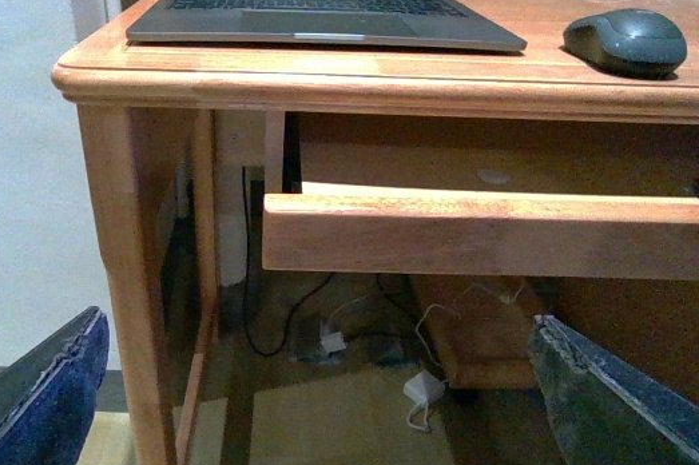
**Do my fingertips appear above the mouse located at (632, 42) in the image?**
nope

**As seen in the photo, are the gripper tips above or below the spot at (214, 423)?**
above

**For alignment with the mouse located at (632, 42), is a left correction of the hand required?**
nope

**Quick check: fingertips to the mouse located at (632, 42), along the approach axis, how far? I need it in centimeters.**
28.6 centimeters

